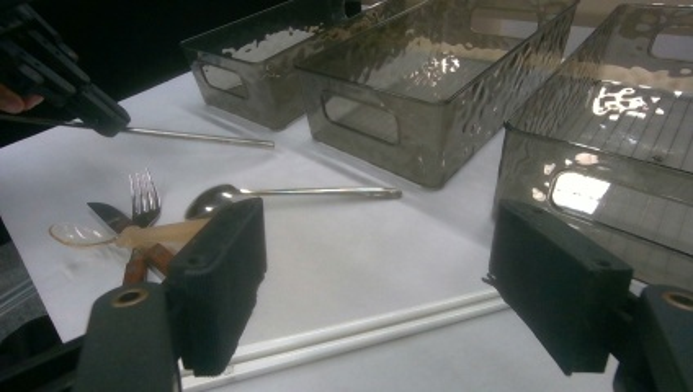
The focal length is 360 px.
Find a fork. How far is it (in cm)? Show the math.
Position in the image: (143, 190)
Edge pixels: (131, 198), (157, 196)
Span in the image = √((157 - 131)² + (198 - 196)²) = 26 px
True span ≈ 2.4 cm
Distance = focal length × true span / span in the image = 360 × 2.4 / 26 = 33.2 cm
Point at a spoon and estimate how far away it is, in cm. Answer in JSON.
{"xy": [218, 196], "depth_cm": 30.1}
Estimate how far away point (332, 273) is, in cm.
23.6
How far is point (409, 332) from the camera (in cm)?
20.0
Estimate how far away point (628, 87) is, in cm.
35.7
